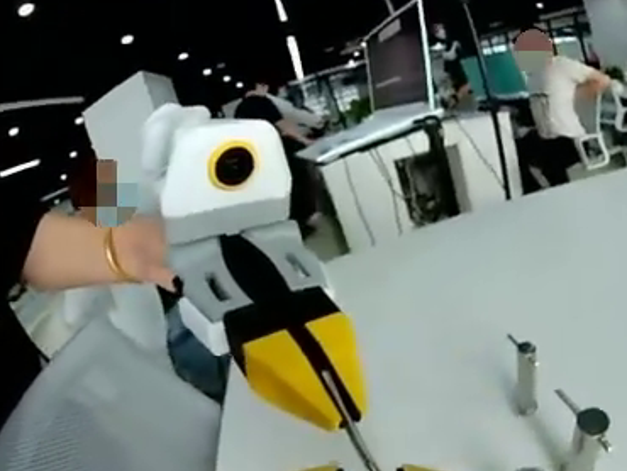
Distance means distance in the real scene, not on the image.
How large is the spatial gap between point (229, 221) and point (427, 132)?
74.9 centimetres

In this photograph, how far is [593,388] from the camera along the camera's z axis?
19.2 centimetres

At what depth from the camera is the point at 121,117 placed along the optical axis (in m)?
3.754

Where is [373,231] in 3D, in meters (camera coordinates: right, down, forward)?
(0.353, -0.029, 2.110)

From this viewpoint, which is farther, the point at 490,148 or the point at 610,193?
the point at 490,148

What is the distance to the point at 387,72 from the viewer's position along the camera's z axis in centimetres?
78.1

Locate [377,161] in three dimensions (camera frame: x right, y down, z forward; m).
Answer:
(0.339, -0.413, 1.934)

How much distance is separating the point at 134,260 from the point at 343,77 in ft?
15.973

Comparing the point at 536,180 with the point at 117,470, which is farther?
the point at 536,180

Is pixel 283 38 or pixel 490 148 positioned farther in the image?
pixel 283 38

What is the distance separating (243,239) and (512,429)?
0.735 feet

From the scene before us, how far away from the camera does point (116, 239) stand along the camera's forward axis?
0.930 ft

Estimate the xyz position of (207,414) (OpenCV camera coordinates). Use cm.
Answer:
(-11.4, 17.8, 32.5)

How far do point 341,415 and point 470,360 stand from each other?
0.209 meters

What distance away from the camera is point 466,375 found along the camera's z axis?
10.43 inches

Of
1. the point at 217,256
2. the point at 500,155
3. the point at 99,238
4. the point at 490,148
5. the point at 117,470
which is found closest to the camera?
the point at 217,256

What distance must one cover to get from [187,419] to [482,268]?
38.1cm

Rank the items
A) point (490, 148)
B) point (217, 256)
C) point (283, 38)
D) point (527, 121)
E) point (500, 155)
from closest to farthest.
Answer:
point (217, 256), point (500, 155), point (490, 148), point (527, 121), point (283, 38)

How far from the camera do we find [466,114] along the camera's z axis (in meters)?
1.973

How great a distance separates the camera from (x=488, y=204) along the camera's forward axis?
2.001 m

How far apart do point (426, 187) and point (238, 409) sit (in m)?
2.417

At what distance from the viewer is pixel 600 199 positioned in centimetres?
47.6

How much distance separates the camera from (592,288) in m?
0.295
